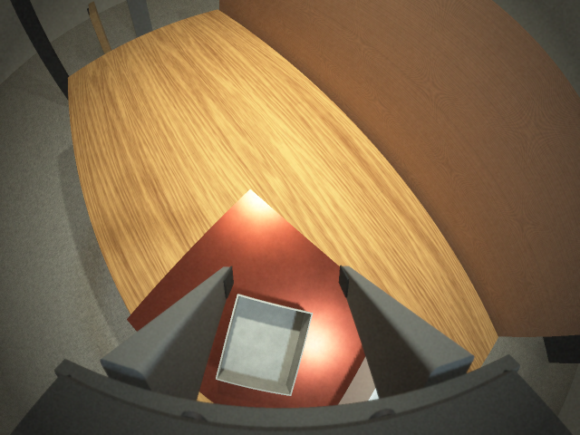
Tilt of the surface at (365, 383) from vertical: 0°
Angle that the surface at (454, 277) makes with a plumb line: 90°
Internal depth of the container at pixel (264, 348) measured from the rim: 52mm
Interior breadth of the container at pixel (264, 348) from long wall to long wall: 127mm
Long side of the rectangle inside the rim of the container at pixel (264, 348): 152mm
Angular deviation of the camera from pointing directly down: 20°
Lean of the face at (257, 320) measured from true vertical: 90°
